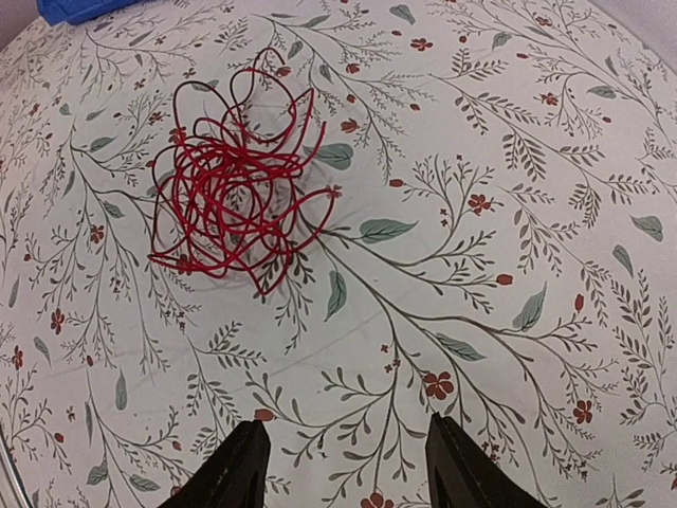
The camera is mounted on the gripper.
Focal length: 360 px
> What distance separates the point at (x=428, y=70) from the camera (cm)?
23.7
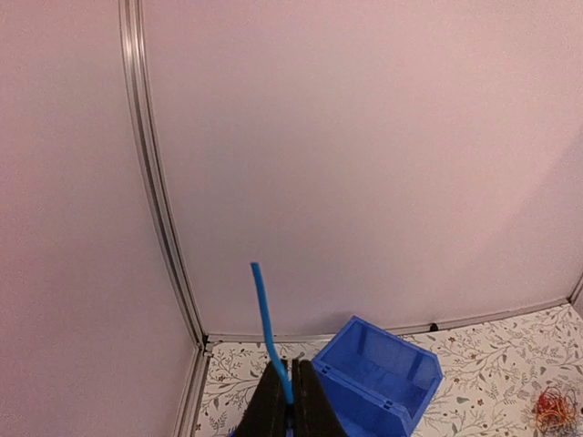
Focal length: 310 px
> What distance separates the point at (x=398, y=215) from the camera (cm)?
59.3
